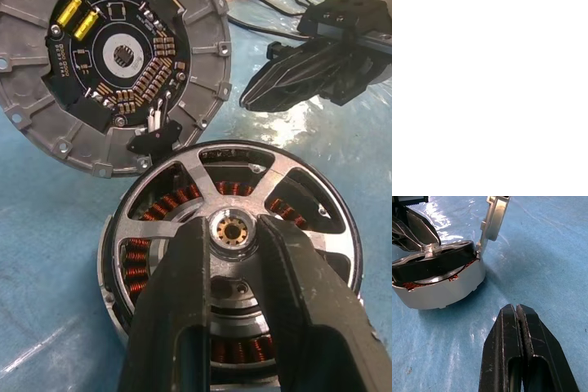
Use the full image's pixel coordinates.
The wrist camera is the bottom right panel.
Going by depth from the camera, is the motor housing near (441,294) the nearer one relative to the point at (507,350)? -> No.
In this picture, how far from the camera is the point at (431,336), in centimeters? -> 16.9
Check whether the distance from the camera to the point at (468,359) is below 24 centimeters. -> Yes.
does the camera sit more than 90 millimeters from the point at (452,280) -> Yes.
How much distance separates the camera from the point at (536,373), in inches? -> 2.4
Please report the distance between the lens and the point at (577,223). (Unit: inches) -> 8.0
